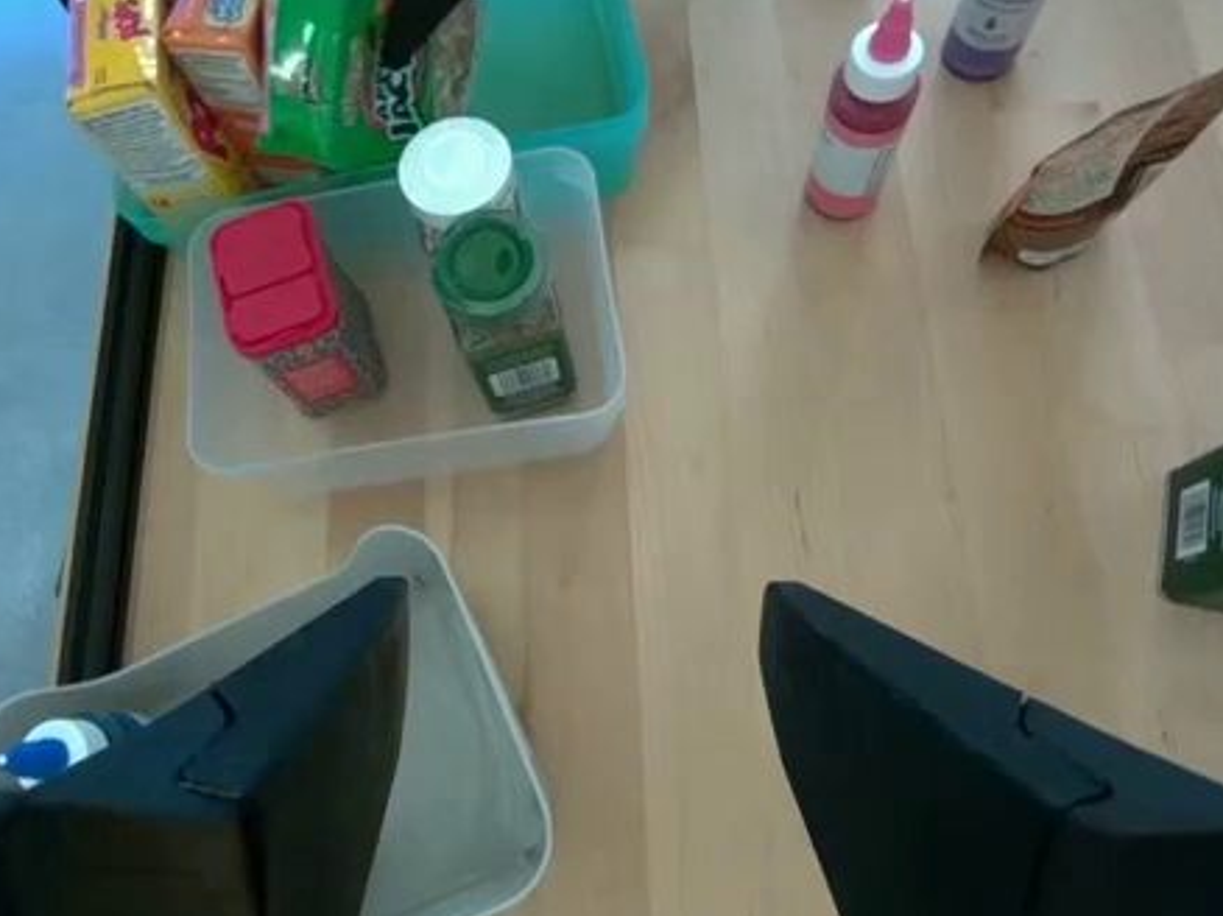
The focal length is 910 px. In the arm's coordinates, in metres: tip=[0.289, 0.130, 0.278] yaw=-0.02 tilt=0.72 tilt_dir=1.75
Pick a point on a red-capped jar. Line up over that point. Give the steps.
Red-capped jar: at (288, 297)
Going straight down, the gripper lands at: (646, 741)
Offset right in the image ≈ -0.133 m
Offset up in the image ≈ 0.171 m
Image right, in the arm's axes = (cos(yaw), sin(yaw)) = (cos(-0.02), sin(-0.02)) = (1.000, -0.020)
Image up, in the arm's axes = (-sin(yaw), cos(yaw)) = (0.020, 1.000)
Move = offset right · image right + offset up · image up = -0.133 · (1.000, -0.020) + 0.171 · (0.020, 1.000) = (-0.130, 0.174) m
New position = tip + move = (0.289, 0.130) + (-0.130, 0.174) = (0.159, 0.304) m
Distance to move = √((-0.130)² + 0.174²) = 0.217 m
Lined up already (within 0.02 m)? 0.217 ≥ 0.02, so no
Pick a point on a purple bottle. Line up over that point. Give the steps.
Purple bottle: at (989, 23)
Going straight down, the gripper lands at: (646, 741)
Offset right in the image ≈ 0.175 m
Offset up in the image ≈ 0.310 m
Image right, in the arm's axes = (cos(yaw), sin(yaw)) = (cos(-0.02), sin(-0.02)) = (1.000, -0.020)
Image up, in the arm's axes = (-sin(yaw), cos(yaw)) = (0.020, 1.000)
Move = offset right · image right + offset up · image up = 0.175 · (1.000, -0.020) + 0.310 · (0.020, 1.000) = (0.181, 0.306) m
New position = tip + move = (0.289, 0.130) + (0.181, 0.306) = (0.470, 0.436) m
Distance to move = √(0.181² + 0.306²) = 0.356 m
Lined up already (within 0.02 m)? 0.356 ≥ 0.02, so no
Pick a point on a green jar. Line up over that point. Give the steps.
Green jar: at (495, 269)
Going straight down, the gripper lands at: (646, 741)
Offset right in the image ≈ -0.043 m
Offset up in the image ≈ 0.162 m
Image right, in the arm's axes = (cos(yaw), sin(yaw)) = (cos(-0.02), sin(-0.02)) = (1.000, -0.020)
Image up, in the arm's axes = (-sin(yaw), cos(yaw)) = (0.020, 1.000)
Move = offset right · image right + offset up · image up = -0.043 · (1.000, -0.020) + 0.162 · (0.020, 1.000) = (-0.040, 0.163) m
New position = tip + move = (0.289, 0.130) + (-0.040, 0.163) = (0.249, 0.293) m
Distance to move = √((-0.040)² + 0.163²) = 0.168 m
Lined up already (within 0.02 m)? 0.168 ≥ 0.02, so no
